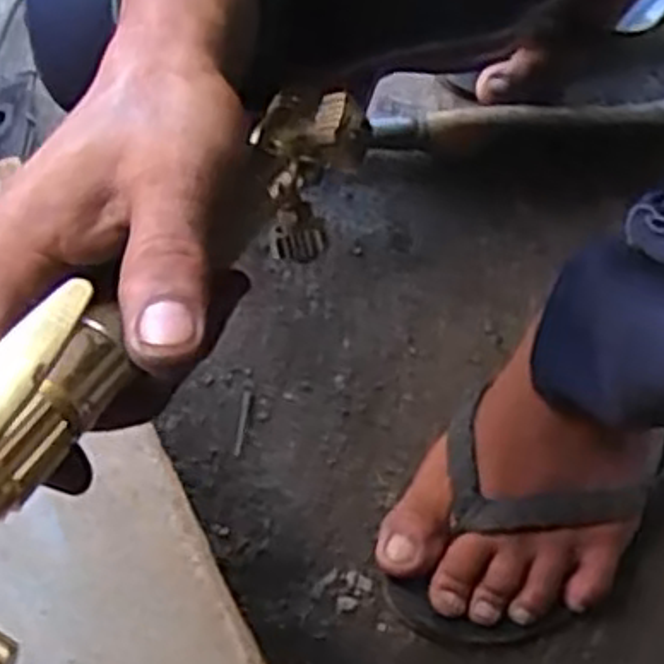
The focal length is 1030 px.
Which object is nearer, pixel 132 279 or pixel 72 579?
pixel 132 279

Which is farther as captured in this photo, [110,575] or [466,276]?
[466,276]

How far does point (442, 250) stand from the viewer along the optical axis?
65.8 centimetres

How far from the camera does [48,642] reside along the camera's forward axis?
1.294 feet

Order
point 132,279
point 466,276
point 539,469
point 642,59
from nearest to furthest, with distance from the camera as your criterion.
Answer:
point 132,279 < point 539,469 < point 466,276 < point 642,59

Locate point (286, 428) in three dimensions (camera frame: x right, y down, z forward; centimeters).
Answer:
(-2.7, 5.5, 60.6)

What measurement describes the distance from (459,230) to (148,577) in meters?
0.34

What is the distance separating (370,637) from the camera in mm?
544

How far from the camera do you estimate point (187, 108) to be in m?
0.29

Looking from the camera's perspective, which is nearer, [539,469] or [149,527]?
[149,527]

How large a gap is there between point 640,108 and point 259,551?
1.246 feet

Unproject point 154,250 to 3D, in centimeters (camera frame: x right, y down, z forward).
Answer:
(-4.5, -2.1, 26.0)

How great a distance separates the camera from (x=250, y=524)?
1.879 ft

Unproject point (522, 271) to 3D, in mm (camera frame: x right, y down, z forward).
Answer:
(117, -39, 659)

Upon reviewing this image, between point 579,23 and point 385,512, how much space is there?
0.36 m

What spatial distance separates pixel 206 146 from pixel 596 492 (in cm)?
33.9

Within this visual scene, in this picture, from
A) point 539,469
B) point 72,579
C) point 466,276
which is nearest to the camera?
point 72,579

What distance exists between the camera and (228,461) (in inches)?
23.04

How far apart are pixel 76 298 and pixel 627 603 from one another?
0.39 metres

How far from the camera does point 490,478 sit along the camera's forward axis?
537 mm

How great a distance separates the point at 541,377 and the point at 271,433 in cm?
16.1

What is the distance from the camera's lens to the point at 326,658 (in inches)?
21.18

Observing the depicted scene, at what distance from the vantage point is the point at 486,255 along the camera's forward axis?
65.9cm
